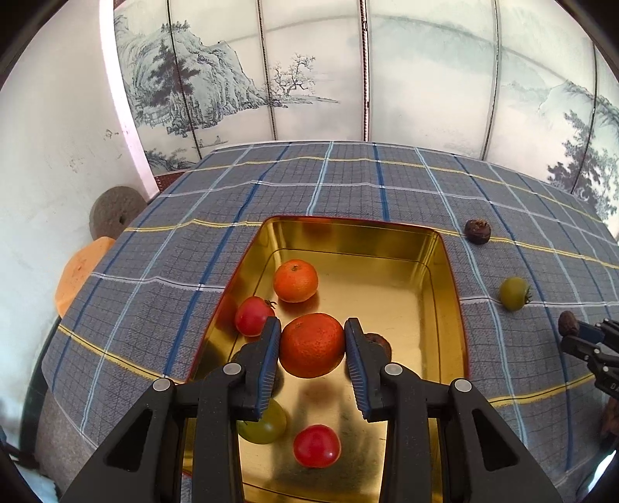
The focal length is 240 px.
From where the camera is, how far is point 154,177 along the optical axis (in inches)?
53.73

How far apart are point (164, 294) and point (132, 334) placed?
2.47 inches

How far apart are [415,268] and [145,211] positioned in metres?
0.48

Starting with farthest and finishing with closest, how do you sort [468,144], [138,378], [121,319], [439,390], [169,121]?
[169,121]
[468,144]
[121,319]
[138,378]
[439,390]

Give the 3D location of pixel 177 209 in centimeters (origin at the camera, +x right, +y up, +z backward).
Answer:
(-23.4, 9.2, -36.6)

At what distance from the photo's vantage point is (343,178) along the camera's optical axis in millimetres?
387

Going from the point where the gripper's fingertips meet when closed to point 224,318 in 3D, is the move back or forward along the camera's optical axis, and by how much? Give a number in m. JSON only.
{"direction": "forward", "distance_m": 0.041}

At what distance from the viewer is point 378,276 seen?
0.768ft

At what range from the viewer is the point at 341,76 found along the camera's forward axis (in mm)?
683

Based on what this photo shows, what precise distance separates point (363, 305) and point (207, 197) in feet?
1.05

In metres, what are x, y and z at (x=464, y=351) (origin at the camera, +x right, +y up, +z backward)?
(0.103, -0.060, -0.127)

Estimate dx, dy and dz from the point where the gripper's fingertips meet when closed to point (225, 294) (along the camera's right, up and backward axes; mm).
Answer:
(-65, 10, -42)

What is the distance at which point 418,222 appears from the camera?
29.4cm

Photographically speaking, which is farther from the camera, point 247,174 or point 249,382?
point 247,174

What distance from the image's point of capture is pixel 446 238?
0.27 m

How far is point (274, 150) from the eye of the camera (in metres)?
0.52

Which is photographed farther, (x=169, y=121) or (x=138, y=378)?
(x=169, y=121)

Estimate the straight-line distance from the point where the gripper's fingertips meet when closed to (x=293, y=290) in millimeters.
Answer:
73

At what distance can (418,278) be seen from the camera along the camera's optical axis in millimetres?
228

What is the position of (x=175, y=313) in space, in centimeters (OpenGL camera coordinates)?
(-14.4, -5.5, -22.0)

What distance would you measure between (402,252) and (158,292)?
0.28m

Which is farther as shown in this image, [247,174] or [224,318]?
[247,174]

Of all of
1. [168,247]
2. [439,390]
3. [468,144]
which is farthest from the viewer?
[468,144]

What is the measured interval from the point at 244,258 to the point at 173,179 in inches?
61.91

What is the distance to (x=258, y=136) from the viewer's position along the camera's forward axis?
1078 millimetres

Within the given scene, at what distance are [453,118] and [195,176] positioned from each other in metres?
0.87

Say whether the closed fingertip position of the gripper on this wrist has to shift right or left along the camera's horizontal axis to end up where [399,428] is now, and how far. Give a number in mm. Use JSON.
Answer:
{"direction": "right", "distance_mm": 23}
